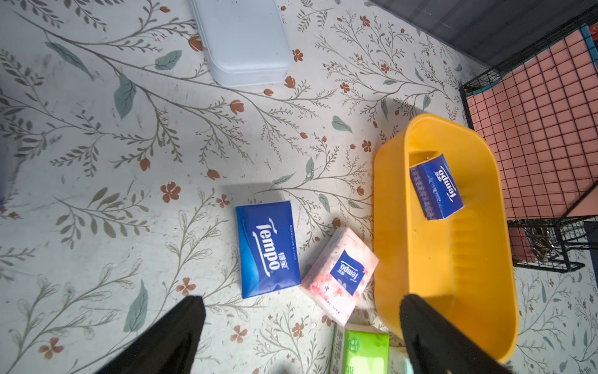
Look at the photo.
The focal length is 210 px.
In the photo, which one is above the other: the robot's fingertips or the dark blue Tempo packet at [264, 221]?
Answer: The dark blue Tempo packet at [264, 221].
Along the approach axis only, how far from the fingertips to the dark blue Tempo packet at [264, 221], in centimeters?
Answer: Approximately 9.3 centimeters.
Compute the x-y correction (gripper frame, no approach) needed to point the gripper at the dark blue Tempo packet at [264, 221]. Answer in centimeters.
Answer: 3.0 centimeters to the left; 2.3 centimeters down.
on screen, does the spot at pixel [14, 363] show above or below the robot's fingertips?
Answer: Below.
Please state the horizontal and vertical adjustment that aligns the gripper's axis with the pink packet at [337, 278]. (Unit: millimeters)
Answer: 38 millimeters to the right; 78 millimeters down.
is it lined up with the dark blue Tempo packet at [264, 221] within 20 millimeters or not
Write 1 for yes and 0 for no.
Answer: 0
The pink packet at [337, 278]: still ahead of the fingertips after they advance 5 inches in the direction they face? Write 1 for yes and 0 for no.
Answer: 0
